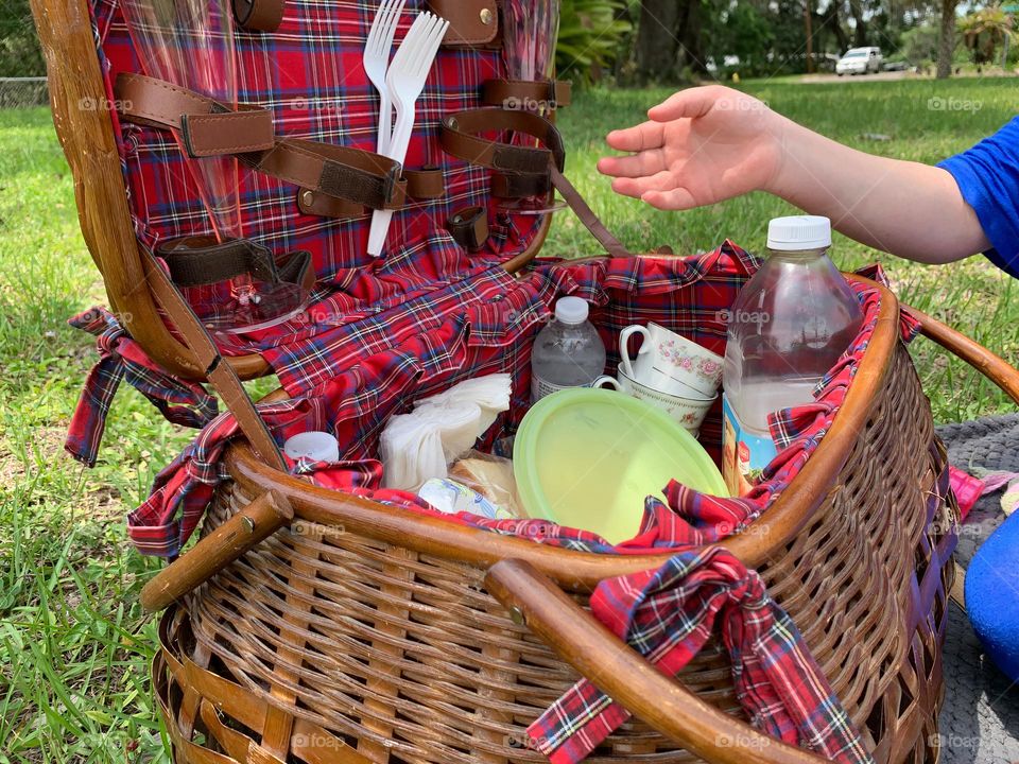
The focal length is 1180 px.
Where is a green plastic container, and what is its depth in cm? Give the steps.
Location: (604, 459)
Edge pixels: (513, 457), (717, 468)
Size in the image = sqrt((717 - 513)**2 + (468 - 457)**2) = 204 px
True size ~ 13.6 cm
Depth = focal length * true size / size in the image = 1180 * 13.6 / 204 = 78.7 cm
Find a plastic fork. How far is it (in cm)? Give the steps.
Location: (407, 100)
Edge pixels: (373, 255), (426, 13)
Size in the image = sqrt((426 - 373)**2 + (255 - 13)**2) = 248 px
True size ~ 17.2 cm
Depth = focal length * true size / size in the image = 1180 * 17.2 / 248 = 81.8 cm
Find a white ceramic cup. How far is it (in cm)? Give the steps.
Location: (662, 400)
Edge pixels: (599, 377), (705, 416)
Size in the image = sqrt((705 - 599)**2 + (416 - 377)**2) = 113 px
True size ~ 8.3 cm
Depth = focal length * true size / size in the image = 1180 * 8.3 / 113 = 86.7 cm
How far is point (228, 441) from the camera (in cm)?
62.8
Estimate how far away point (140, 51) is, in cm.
65.0
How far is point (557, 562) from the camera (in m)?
0.53
